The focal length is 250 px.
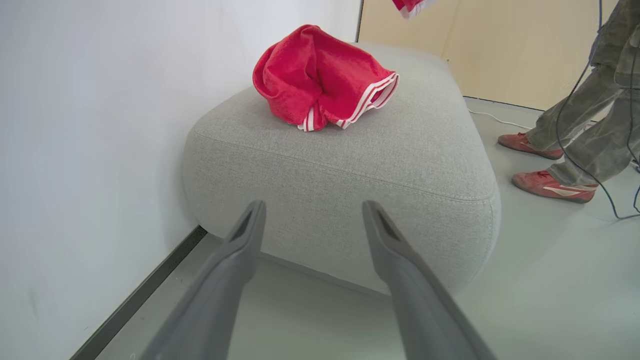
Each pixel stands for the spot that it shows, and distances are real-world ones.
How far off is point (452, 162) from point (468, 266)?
156mm

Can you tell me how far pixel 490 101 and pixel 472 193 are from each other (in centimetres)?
166.3

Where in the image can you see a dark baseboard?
(145,290)

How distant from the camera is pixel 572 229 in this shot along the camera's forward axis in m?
0.75

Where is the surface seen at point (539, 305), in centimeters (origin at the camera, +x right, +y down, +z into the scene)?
(50.6, 30.5, 54.3)

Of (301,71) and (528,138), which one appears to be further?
(528,138)

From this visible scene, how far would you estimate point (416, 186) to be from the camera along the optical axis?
1.101 feet

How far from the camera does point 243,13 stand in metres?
0.56

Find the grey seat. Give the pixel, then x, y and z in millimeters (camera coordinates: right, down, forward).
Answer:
[350, 165], at (42, -13, 354)

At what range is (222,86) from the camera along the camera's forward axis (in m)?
0.56

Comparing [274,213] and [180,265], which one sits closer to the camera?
[274,213]

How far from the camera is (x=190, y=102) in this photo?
48.6 centimetres

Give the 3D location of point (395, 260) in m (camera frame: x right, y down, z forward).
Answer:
(0.025, 0.029, 0.082)

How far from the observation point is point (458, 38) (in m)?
1.48

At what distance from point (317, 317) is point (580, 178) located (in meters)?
0.94

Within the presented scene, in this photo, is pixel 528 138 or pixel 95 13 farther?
pixel 528 138

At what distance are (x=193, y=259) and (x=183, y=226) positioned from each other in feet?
0.26

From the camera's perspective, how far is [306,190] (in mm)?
369

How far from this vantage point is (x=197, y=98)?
50.1 cm
